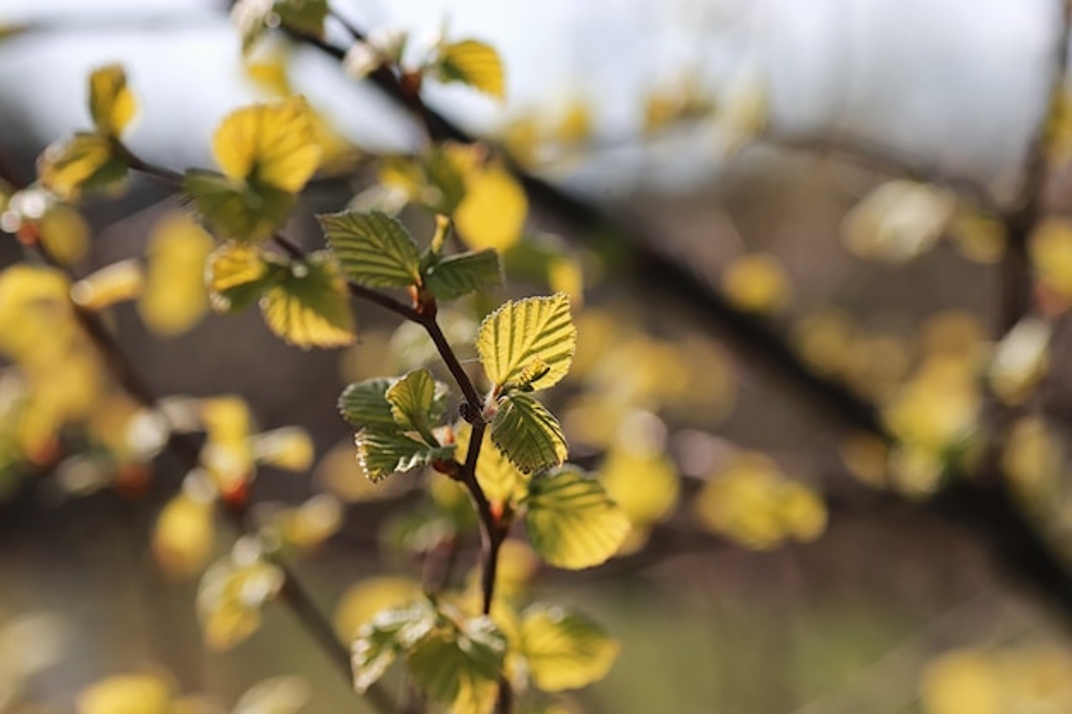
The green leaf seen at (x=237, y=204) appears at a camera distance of 15.7 in.
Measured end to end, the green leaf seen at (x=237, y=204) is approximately 1.0 in.
